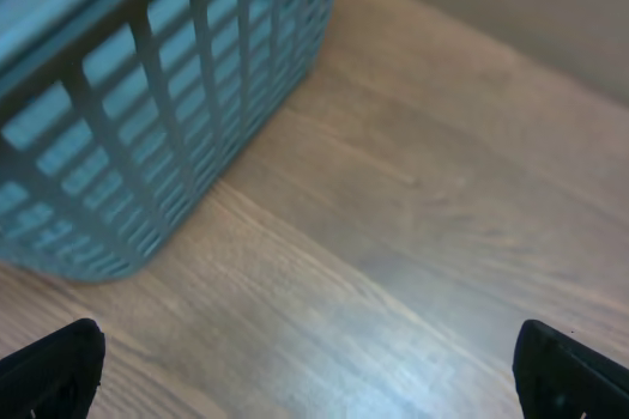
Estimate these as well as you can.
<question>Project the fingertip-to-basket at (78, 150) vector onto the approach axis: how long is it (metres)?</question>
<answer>0.087 m.</answer>
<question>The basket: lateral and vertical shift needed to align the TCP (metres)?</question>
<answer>Jog 0.096 m left and 0.021 m up.</answer>
